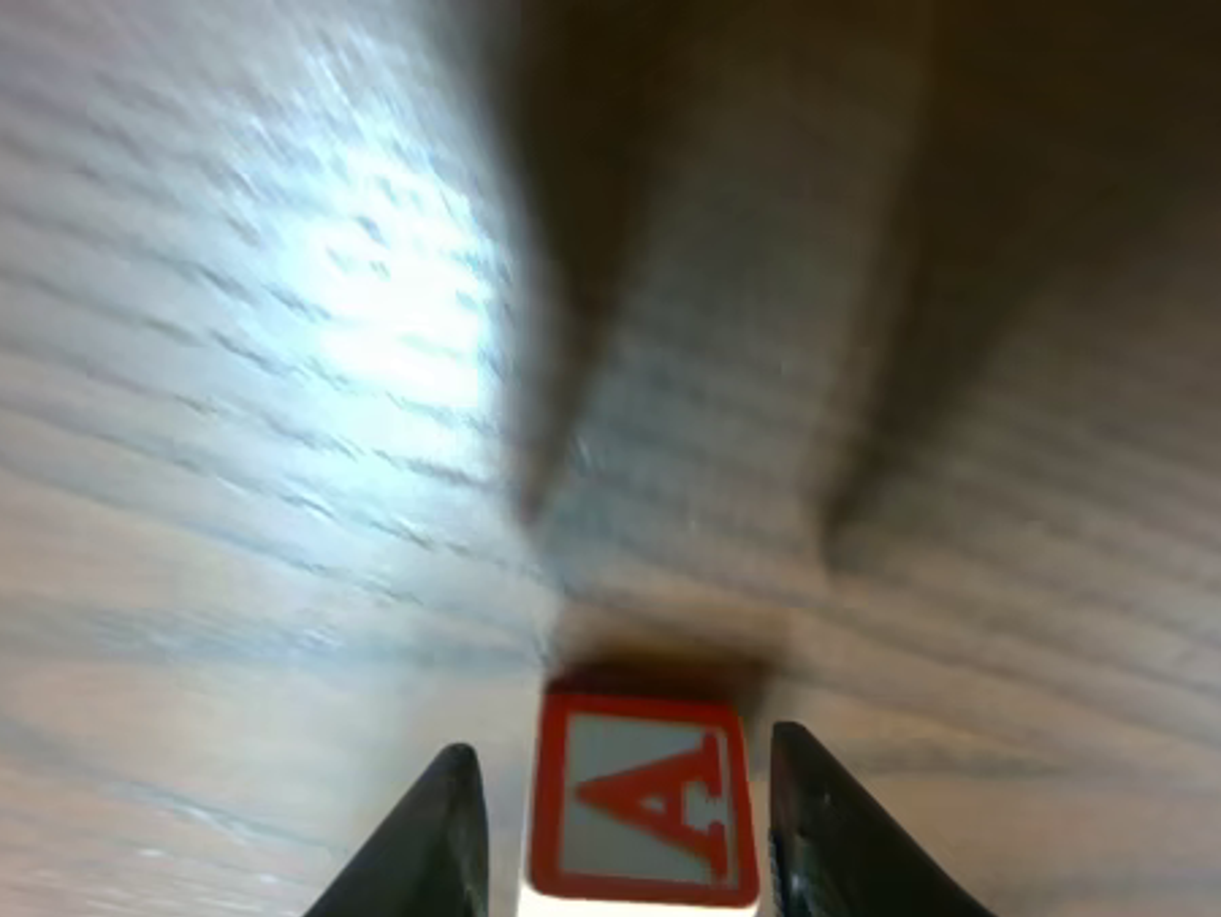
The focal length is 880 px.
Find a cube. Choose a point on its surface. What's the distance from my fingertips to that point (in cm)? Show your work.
Where the fingertips would meet: pixel (597, 807), depth ≈ 9.5 cm
Cube: pixel (641, 855), depth ≈ 10.2 cm
Forward = object depth − fingertip depth = 10.2 − 9.5 = 0.7 cm
Right of the fingertips ≈ 0.5 cm
Down from the fingertips ≈ 0.8 cm
Distance = √(forward² + right² + down²) = √(0.7² + 0.5² + 0.8²) = 1.2 cm
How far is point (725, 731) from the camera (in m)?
0.119
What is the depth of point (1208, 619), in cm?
11.4
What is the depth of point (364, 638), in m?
0.120
